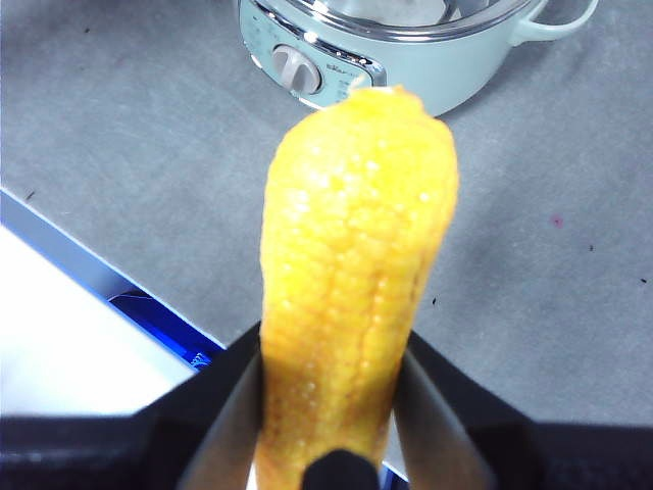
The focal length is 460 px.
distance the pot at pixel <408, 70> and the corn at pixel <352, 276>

25.9 centimeters.

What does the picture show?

A gripper with dark fingers holds a yellow corn cob above a grey surface, with a pale green electric pot behind it.

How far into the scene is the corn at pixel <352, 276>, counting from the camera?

9.1 centimeters.

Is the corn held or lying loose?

Held by the gripper

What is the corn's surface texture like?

It is bumpy, with rows of kernels.

